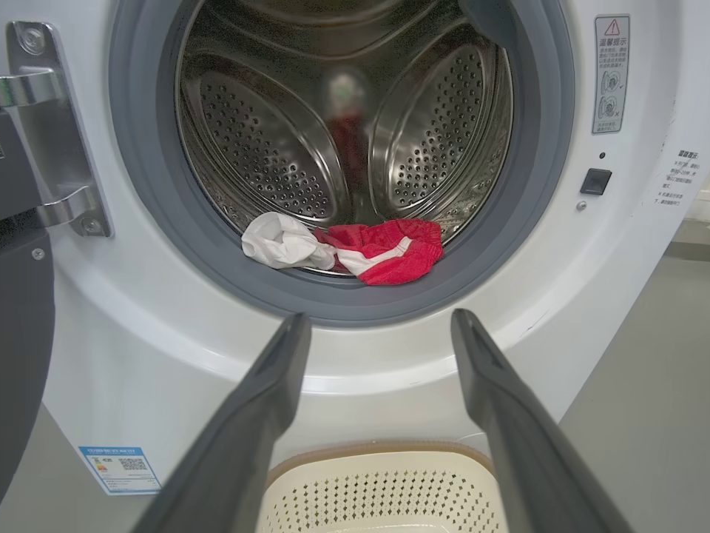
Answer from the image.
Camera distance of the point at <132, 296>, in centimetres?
32.9 cm

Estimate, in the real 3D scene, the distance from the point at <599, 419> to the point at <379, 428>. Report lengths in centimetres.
53.1 cm

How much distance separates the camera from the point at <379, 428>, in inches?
17.3 in

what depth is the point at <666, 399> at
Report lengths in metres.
0.732 m

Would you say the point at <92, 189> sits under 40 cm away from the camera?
yes

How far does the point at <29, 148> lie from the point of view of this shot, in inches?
9.4 in

